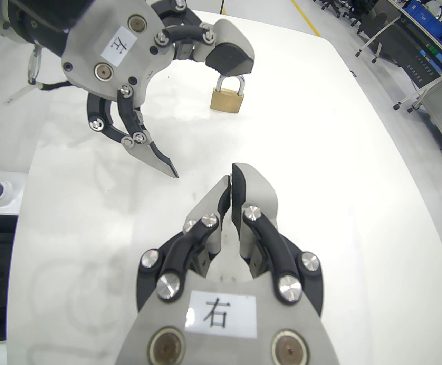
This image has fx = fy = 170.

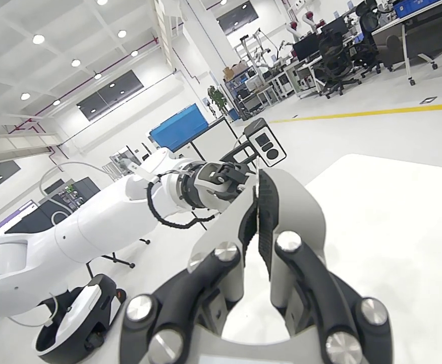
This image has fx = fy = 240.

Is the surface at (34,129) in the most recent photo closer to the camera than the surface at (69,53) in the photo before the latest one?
No.
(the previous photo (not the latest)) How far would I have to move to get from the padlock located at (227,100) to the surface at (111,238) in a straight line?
Roughly 22.1 cm.
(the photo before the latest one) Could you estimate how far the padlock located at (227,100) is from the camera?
Roughly 23.7 cm.
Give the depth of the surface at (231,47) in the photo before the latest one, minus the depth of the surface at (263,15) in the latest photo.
-680.9 cm.
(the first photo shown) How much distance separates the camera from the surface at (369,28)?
Roughly 254.9 cm.
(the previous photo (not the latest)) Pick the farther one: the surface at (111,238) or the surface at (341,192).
The surface at (341,192).
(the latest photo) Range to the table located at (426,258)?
Roughly 28.2 cm.
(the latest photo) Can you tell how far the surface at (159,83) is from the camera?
Roughly 709.5 cm.
